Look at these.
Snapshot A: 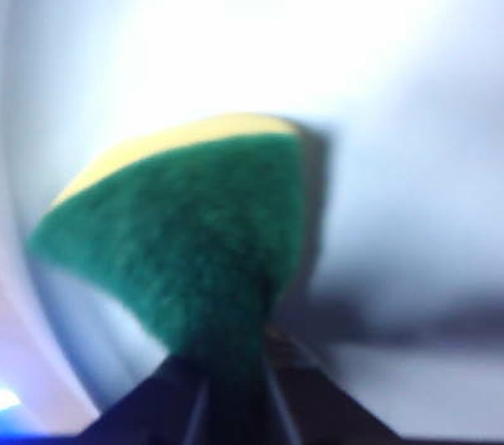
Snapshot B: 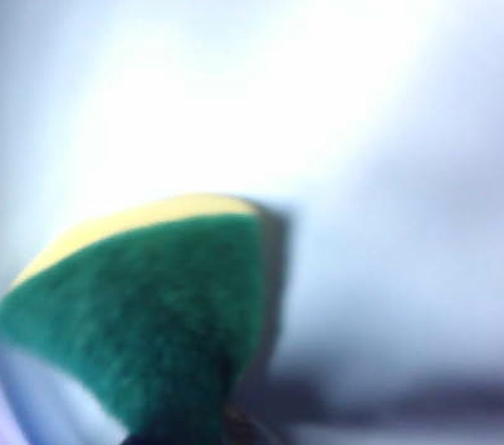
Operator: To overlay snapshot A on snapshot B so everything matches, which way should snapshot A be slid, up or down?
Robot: down
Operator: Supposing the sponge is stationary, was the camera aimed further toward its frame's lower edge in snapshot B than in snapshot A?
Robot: no
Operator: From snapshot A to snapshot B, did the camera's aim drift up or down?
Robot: up
